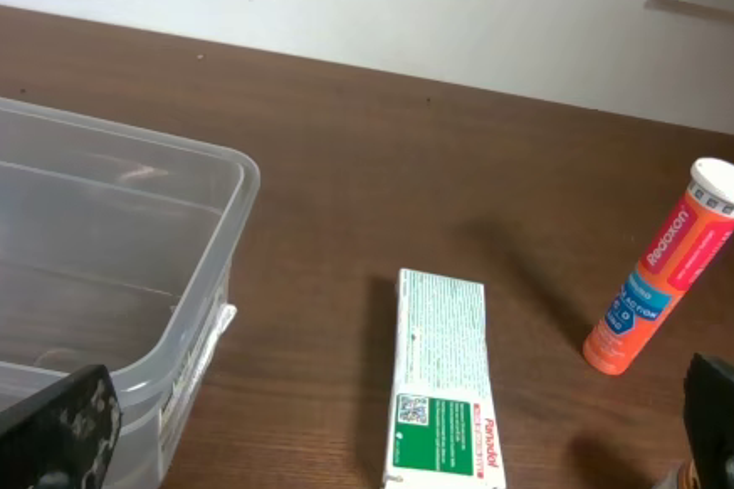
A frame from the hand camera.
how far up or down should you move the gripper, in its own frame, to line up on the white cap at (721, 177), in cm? down: 2.6 centimetres
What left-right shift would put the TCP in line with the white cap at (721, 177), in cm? right: 15.9 centimetres
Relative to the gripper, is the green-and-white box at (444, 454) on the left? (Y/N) N
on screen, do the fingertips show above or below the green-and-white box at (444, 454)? above
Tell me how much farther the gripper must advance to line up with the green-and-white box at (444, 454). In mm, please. 91 millimetres
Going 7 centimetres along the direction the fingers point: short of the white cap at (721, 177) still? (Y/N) Y
